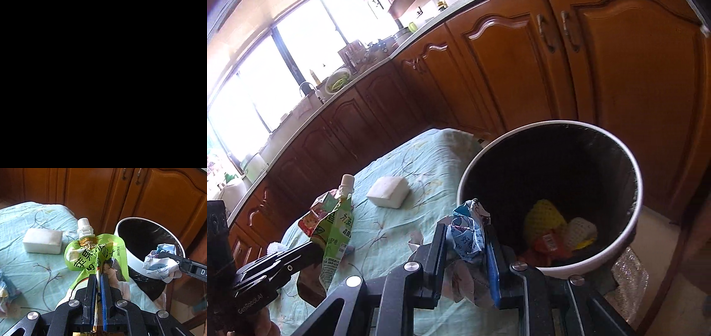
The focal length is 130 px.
The depth at the white foam block seen at 42,243 is 24.4 centimetres.
The range from the camera to the green drink pouch seen at 97,256 is 13.5 centimetres.
The depth at the floral tablecloth seen at 38,274 is 22.6 centimetres.
The difference in camera distance, the point at 18,291 minus the point at 125,285, is 5.5 centimetres.
The direct distance between the floral tablecloth seen at 38,274 and the green drink pouch seen at 97,256 works out to 15.2 centimetres.
Along the camera's viewing axis, the point at 153,323 is 6.7 centimetres out.
